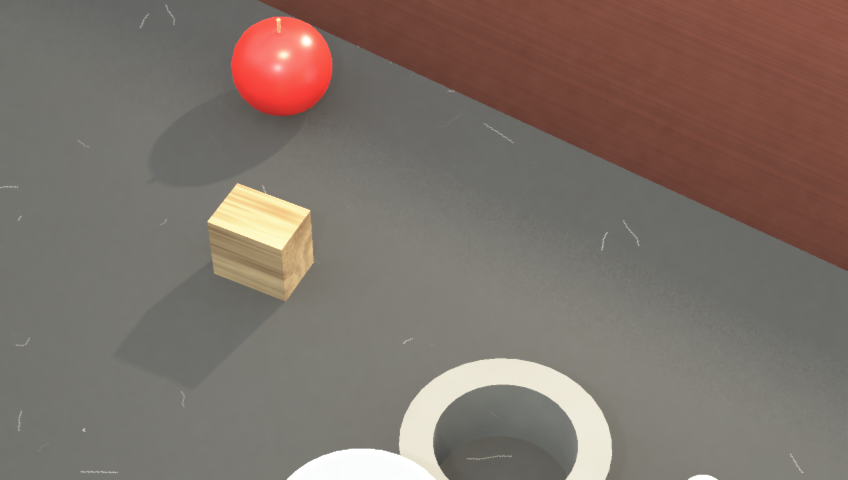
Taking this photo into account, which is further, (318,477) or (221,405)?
(221,405)

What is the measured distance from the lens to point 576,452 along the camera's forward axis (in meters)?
0.898

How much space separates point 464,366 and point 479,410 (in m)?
0.027

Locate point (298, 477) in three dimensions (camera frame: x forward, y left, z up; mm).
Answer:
(818, 60, -114)

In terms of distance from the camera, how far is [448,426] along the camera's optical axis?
0.920m

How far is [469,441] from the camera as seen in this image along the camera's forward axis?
947mm

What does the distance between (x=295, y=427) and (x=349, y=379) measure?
0.147 feet

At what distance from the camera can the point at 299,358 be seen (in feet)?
3.235

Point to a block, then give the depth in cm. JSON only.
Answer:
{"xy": [261, 241], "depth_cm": 98.5}

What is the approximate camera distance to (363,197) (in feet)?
3.517

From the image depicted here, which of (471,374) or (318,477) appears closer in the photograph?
(318,477)

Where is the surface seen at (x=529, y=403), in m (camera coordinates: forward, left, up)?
(0.922, -0.057, -0.089)

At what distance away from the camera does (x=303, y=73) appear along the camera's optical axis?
3.547 feet

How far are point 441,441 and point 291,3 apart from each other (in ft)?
3.060

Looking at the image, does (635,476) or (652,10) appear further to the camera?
(652,10)

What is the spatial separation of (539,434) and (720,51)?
62.8cm

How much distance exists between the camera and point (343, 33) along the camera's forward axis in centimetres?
175.3

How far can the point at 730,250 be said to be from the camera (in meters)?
1.044
